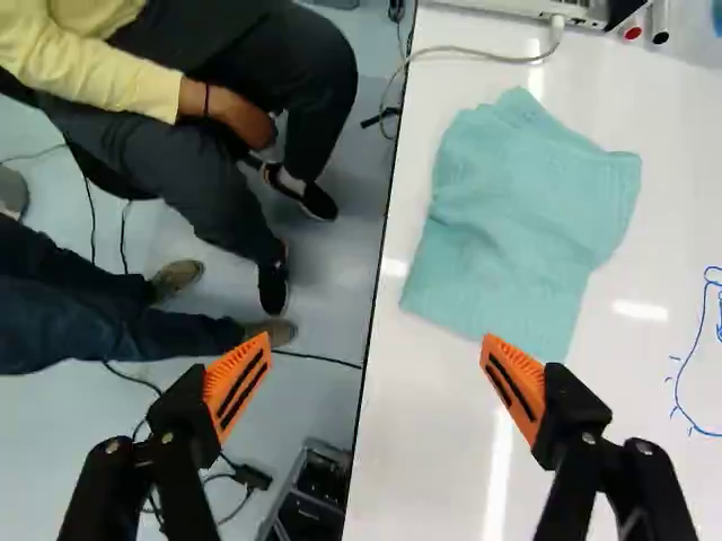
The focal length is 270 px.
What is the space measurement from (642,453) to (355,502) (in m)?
0.218

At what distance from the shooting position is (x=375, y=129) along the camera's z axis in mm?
1110

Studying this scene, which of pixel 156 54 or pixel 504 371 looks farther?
pixel 156 54

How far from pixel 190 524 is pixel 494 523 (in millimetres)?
257

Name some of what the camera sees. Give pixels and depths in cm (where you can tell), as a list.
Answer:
- soft green folded cloth towel (525, 214): 24.0 cm
- thin white cable (505, 59)

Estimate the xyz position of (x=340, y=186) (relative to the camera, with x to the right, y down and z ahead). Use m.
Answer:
(-0.126, -0.377, 1.081)

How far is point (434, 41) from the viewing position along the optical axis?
29.6 cm

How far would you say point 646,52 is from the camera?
0.299 meters

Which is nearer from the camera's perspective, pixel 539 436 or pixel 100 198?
pixel 539 436

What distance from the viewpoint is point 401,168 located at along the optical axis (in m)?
0.278

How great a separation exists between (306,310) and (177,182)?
63.1cm

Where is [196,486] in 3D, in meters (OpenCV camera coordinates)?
(-0.058, 0.069, 0.088)

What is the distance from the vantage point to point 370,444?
0.782 feet

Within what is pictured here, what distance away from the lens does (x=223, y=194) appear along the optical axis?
502 millimetres

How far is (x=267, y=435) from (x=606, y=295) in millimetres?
1080

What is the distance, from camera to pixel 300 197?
36.63 inches

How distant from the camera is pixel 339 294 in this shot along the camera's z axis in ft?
3.390

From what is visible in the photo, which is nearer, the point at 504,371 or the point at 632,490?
the point at 632,490
